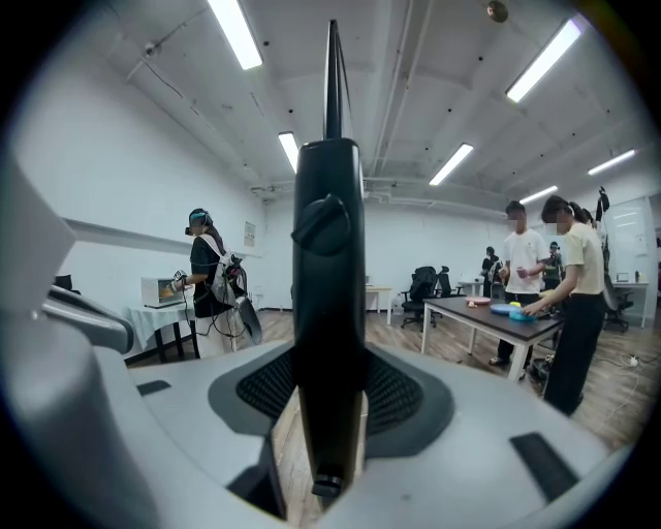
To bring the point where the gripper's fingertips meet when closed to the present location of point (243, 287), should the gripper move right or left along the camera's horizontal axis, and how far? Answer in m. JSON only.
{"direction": "left", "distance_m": 0.792}

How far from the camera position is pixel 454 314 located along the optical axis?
3.316ft

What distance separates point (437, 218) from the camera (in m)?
3.513

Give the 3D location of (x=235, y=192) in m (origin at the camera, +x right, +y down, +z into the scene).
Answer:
(-1.993, -1.490, 2.727)

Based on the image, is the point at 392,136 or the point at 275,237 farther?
the point at 275,237

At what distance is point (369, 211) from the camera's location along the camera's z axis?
365.2 centimetres

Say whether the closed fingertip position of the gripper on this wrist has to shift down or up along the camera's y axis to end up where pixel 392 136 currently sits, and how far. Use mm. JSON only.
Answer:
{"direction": "up", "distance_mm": 2207}

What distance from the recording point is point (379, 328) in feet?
8.694

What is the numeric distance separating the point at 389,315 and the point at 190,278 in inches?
117.87

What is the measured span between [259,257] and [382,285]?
3121mm

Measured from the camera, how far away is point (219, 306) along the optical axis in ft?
3.438

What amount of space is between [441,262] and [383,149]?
296.6 cm

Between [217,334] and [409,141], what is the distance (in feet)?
12.973

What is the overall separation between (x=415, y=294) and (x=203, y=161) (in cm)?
438.2

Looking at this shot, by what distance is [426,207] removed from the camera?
11.584ft

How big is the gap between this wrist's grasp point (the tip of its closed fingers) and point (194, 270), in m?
1.328

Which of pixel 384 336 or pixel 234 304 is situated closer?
pixel 234 304

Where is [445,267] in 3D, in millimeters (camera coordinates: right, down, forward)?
(2721, 42, 3308)

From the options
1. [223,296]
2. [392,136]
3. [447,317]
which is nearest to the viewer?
[223,296]

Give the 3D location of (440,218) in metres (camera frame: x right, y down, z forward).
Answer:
(2.787, -1.220, 3.506)

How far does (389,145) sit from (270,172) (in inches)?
97.21

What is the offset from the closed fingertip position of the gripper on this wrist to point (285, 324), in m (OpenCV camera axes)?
(-0.903, 1.085, 2.696)

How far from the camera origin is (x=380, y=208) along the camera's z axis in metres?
3.627

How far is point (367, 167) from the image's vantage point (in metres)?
2.983

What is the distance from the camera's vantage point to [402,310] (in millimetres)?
3412

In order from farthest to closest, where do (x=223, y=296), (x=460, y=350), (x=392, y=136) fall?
(x=392, y=136) → (x=460, y=350) → (x=223, y=296)

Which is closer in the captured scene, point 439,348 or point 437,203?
point 439,348
